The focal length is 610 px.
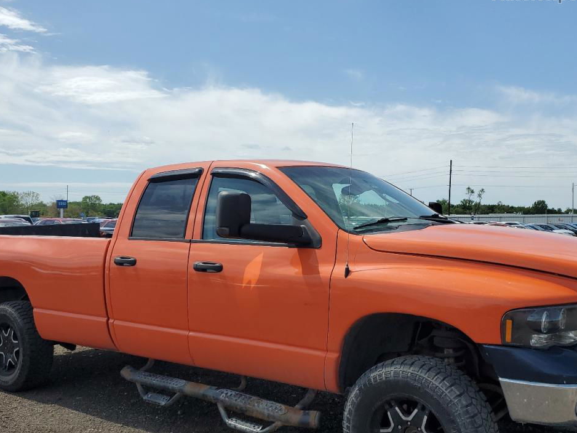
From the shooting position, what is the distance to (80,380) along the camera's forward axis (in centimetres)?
605

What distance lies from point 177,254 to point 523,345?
8.03 feet

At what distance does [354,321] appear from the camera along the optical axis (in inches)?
137

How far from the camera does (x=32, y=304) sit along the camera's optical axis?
17.9 feet

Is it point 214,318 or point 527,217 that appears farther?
point 527,217

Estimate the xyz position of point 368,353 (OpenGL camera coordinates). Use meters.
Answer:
(0.50, -0.86, -3.79)

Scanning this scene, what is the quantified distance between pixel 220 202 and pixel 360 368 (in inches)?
53.3

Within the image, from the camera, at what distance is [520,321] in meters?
3.03

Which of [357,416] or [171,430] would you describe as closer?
[357,416]

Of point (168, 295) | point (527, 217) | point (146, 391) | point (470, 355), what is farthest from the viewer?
point (527, 217)

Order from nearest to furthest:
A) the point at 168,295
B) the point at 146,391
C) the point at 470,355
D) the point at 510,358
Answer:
the point at 510,358
the point at 470,355
the point at 168,295
the point at 146,391

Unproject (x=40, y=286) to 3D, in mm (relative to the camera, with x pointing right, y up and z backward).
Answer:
(-2170, -620, -5356)

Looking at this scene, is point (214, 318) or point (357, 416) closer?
point (357, 416)

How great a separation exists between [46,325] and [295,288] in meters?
2.75

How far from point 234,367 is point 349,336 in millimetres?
952

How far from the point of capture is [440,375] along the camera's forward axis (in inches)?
125

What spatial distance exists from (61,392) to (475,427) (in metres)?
4.05

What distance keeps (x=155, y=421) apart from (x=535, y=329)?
10.3ft

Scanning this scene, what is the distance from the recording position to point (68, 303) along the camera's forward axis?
5.14 metres

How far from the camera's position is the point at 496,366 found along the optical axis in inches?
121

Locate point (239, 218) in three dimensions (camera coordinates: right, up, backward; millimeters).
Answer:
(-289, -10, -3619)

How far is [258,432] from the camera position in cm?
389

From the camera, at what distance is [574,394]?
292 centimetres
